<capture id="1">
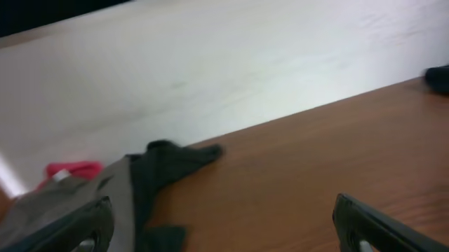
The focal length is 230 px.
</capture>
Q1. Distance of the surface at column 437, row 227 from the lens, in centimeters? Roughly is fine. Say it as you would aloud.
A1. Twenty-six centimetres

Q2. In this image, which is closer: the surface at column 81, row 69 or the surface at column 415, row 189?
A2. The surface at column 415, row 189

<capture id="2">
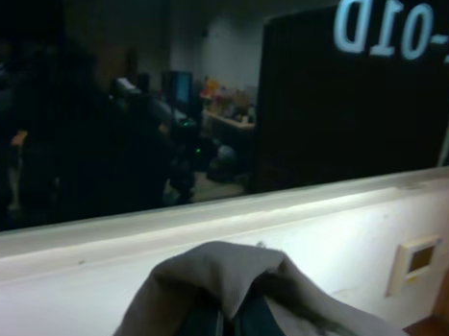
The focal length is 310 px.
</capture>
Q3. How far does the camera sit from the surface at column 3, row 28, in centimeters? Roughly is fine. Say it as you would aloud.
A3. Twenty-nine centimetres

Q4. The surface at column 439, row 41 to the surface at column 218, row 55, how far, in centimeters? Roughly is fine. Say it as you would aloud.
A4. Forty-one centimetres

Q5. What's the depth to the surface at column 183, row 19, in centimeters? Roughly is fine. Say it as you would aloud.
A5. Thirty-five centimetres

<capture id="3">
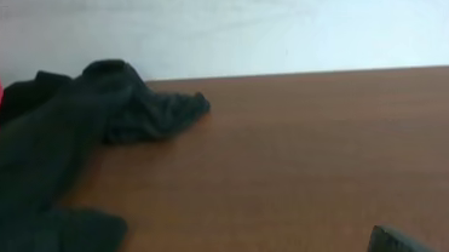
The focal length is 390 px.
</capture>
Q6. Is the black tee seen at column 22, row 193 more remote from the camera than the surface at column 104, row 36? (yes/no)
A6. No

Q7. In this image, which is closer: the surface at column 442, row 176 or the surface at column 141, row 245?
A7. The surface at column 141, row 245

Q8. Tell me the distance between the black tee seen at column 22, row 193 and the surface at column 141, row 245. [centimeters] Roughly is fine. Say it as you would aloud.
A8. Eleven centimetres

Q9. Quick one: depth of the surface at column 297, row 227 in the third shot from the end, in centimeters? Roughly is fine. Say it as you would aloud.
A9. Thirty-one centimetres

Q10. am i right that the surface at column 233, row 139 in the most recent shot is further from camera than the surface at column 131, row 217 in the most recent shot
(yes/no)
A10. Yes

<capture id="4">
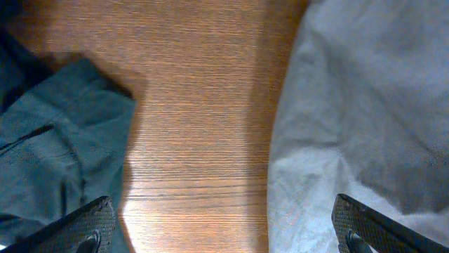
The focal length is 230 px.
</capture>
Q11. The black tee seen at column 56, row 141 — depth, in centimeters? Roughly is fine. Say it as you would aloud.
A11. Sixteen centimetres

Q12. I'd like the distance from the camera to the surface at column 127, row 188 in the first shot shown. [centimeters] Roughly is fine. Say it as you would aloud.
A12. Thirty-eight centimetres

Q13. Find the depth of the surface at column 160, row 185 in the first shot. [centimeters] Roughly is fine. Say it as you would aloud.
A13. Forty-eight centimetres

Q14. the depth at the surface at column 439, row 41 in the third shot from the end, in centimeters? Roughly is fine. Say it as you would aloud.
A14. Fifty-three centimetres

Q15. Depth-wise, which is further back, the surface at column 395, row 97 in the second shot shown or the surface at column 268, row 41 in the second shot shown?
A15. The surface at column 395, row 97 in the second shot shown

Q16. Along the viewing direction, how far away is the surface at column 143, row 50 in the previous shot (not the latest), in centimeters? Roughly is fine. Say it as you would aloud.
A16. Fifty-nine centimetres

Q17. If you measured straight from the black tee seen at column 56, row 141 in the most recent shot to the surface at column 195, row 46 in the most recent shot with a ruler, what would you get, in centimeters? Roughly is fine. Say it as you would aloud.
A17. Twelve centimetres

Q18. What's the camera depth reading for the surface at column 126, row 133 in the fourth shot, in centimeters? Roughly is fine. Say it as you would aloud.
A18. Seventeen centimetres

